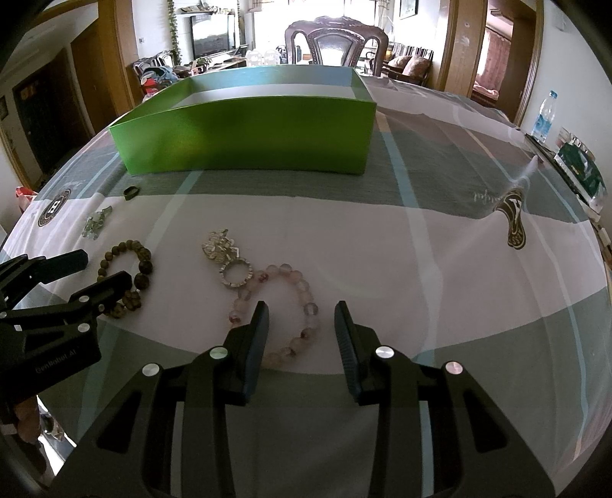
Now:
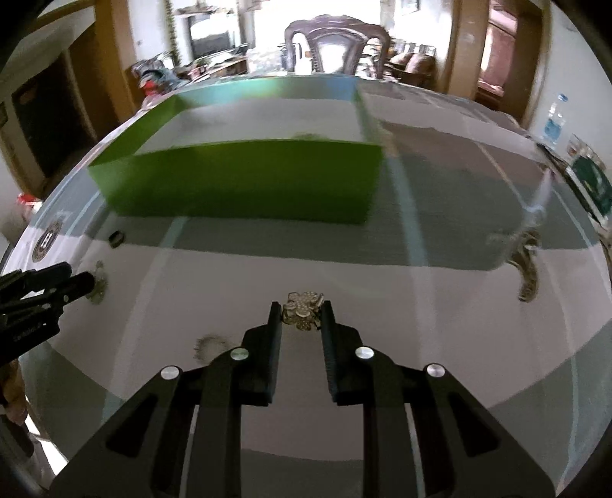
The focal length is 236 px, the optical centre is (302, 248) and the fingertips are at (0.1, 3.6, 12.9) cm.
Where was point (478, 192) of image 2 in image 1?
[465, 163]
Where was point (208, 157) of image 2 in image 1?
[221, 113]
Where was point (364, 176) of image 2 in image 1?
[359, 130]
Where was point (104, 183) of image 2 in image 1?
[124, 143]
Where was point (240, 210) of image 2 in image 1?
[250, 162]
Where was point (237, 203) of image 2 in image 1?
[249, 156]
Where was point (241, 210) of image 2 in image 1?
[252, 162]
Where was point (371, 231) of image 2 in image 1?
[367, 181]
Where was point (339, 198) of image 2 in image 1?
[339, 150]
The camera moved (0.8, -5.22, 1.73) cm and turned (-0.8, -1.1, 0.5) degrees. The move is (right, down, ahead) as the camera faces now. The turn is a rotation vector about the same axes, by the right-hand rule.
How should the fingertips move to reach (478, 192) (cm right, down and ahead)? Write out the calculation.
Same point in image 1: (465, 163)
Lens distortion: too large to triangulate
Depth ≈ 22.3 cm
Right of the camera ≈ 21.6 cm
Down from the camera ≈ -6.9 cm
Offset = (right, down, depth) − fingertips = (21.6, -6.9, 22.3) − (0.1, 3.6, 12.9) = (21.5, -10.5, 9.4) cm
Is that point where the fingertips would close? no
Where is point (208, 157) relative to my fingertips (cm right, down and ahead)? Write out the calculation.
Same point in image 1: (221, 113)
Lens distortion: too large to triangulate
Depth ≈ 14.7 cm
Right of the camera ≈ -6.6 cm
Down from the camera ≈ -6.4 cm
Offset = (right, down, depth) − fingertips = (-6.6, -6.4, 14.7) − (0.1, 3.6, 12.9) = (-6.7, -10.0, 1.8) cm
Is that point where the fingertips would close? no
